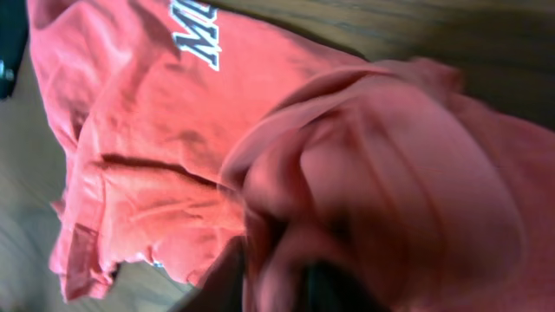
<question>Could you estimate how far pixel (x=67, y=72) is from the camera?
a: 393 mm b: 229 mm</question>
<answer>b</answer>
<question>Please compare pixel (x=99, y=269) and pixel (x=199, y=40) and say which is nearer to the camera.
a: pixel (x=99, y=269) b: pixel (x=199, y=40)</question>
<answer>b</answer>
<question>Judge whether pixel (x=145, y=225) lies more than 100 mm away from the camera.
a: Yes b: No</question>
<answer>a</answer>
<question>distance camera pixel (x=217, y=288)
a: 61 mm b: 96 mm c: 150 mm d: 236 mm</question>
<answer>a</answer>
<question>Could you estimate how far pixel (x=123, y=199) is from the camera?
a: 107 mm b: 214 mm</question>
<answer>b</answer>
